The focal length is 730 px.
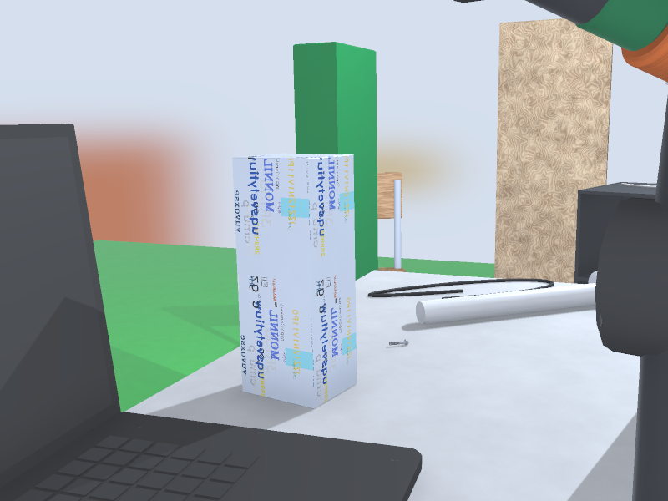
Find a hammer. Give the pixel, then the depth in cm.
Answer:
(506, 302), 80.7 cm

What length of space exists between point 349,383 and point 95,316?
8.38 inches

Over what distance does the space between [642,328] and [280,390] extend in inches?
14.63

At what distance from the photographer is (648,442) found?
10.49 inches

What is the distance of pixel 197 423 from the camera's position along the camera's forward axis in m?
0.514

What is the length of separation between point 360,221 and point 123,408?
1.291 m

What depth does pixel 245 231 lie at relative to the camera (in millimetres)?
575

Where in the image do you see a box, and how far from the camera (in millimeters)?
[296,275], 554 millimeters

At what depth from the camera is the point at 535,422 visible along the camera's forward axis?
53.3cm

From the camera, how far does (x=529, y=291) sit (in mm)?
824

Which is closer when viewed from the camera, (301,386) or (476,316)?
(301,386)

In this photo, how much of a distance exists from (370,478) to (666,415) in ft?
0.698

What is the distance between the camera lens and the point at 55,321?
0.480m

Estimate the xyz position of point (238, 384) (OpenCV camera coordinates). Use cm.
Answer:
(-8.2, 11.5, 62.2)

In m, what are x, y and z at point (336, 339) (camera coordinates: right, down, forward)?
(0.002, 0.071, 0.583)

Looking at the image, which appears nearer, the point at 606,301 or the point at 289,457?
the point at 606,301

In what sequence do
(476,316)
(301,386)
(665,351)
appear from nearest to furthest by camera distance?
(665,351)
(301,386)
(476,316)

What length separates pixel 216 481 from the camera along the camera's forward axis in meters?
0.431

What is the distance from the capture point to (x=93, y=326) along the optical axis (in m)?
0.517
